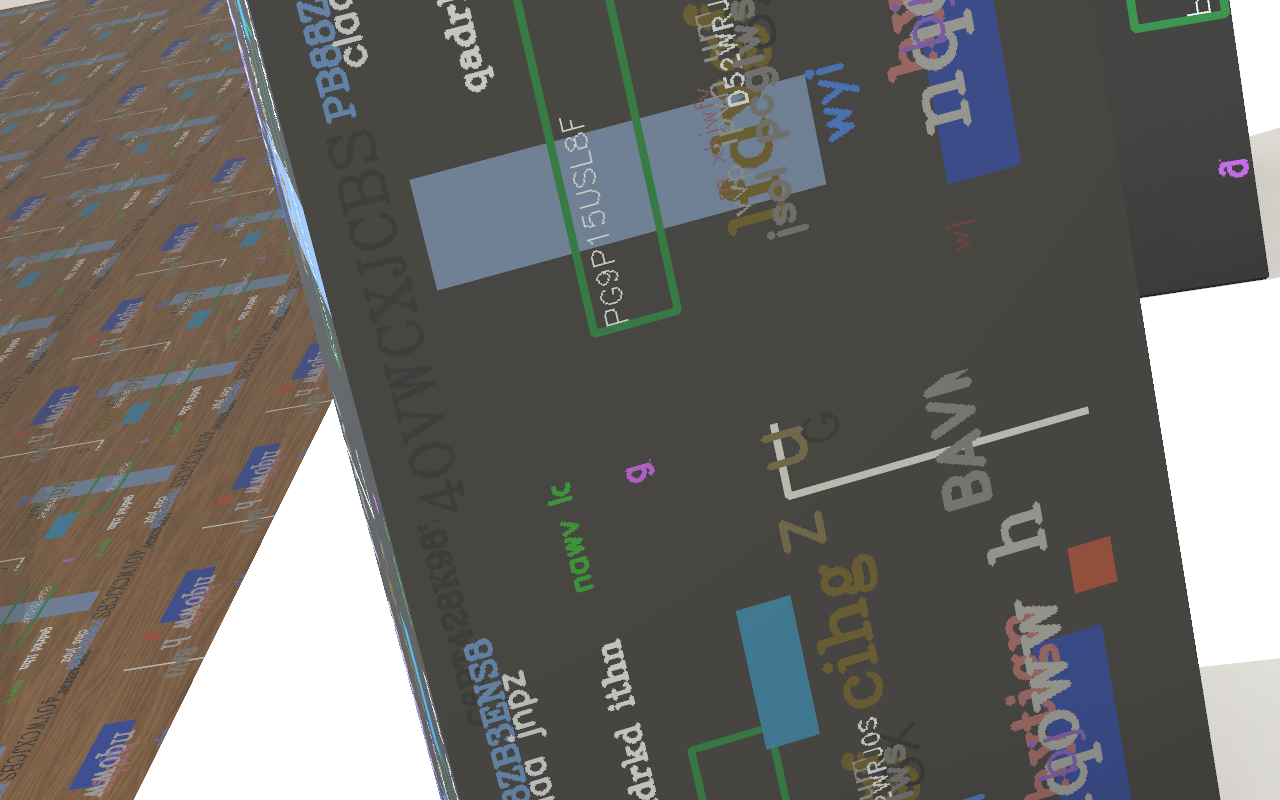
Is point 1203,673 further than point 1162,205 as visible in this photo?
No

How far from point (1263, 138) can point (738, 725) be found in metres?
0.355

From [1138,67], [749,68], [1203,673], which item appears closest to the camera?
[749,68]

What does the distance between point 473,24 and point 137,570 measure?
2249mm

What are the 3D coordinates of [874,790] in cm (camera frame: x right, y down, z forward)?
(3.0, 5.0, 36.8)

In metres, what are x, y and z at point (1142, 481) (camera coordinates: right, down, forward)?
(0.064, 0.010, 0.363)

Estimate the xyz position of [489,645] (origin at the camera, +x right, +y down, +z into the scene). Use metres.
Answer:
(-0.018, 0.030, 0.351)

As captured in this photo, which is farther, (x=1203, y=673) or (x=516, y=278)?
(x=1203, y=673)

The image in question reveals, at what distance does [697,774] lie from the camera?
362 mm

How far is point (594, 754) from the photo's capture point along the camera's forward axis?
35.8 centimetres

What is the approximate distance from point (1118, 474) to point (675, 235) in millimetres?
67

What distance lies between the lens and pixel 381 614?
1.717ft

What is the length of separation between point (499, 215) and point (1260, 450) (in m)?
0.217

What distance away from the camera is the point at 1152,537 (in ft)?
1.201

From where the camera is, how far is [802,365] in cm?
34.9

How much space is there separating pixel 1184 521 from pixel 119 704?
1.862 metres

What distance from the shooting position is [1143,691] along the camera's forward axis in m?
0.373

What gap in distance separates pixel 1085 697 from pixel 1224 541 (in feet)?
0.374

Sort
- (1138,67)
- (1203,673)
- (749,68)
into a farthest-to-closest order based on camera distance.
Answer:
(1138,67) → (1203,673) → (749,68)

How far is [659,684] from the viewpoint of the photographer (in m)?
0.357

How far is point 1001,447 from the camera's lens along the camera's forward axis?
0.358m

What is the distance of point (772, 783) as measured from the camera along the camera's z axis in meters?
0.365

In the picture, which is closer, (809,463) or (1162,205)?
(809,463)
